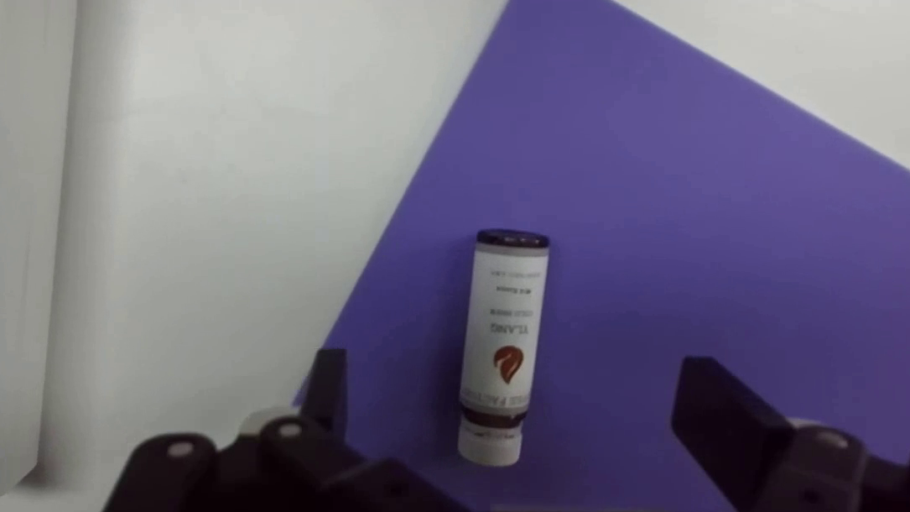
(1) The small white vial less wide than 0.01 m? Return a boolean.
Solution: false
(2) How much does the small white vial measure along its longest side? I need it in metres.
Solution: approx. 0.08 m
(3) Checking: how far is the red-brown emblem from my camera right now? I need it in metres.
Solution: approx. 0.20 m
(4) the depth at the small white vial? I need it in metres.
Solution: approx. 0.20 m
